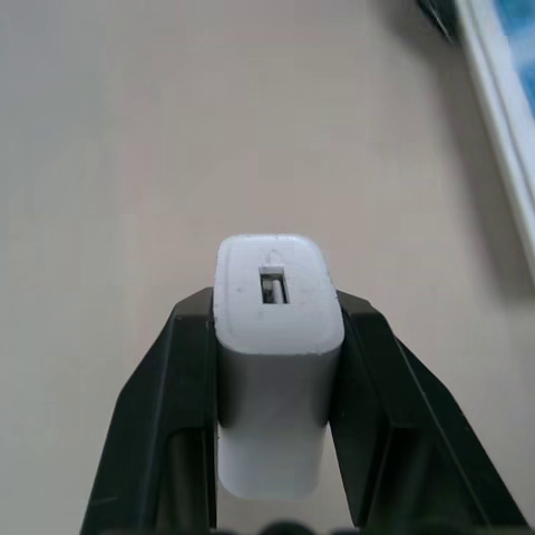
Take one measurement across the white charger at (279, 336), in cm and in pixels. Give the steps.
True size ≈ 6.0 cm
Edges: (276, 235), (284, 499)
Size in the image = sqrt((284 - 276)^2 + (499 - 235)^2) = 264 px
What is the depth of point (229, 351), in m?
0.07
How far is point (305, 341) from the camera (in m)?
0.07
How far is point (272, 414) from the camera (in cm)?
8.2
